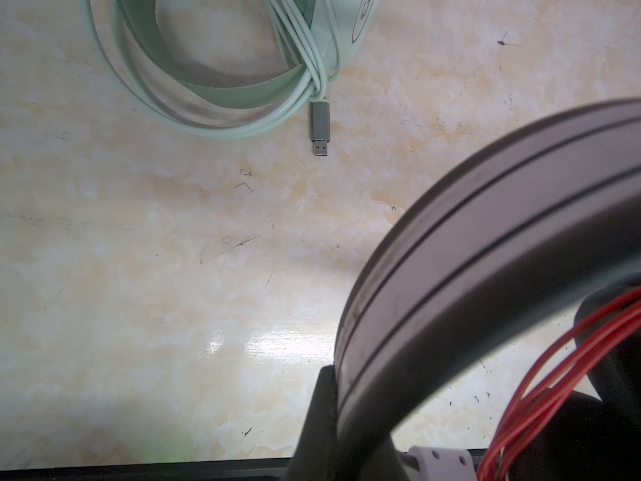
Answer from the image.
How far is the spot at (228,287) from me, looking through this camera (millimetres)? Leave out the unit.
248

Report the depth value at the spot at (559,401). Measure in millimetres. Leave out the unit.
118

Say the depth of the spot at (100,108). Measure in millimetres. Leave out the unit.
228

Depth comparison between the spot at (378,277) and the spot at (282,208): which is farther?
spot at (282,208)

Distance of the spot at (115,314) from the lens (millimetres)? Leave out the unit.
239

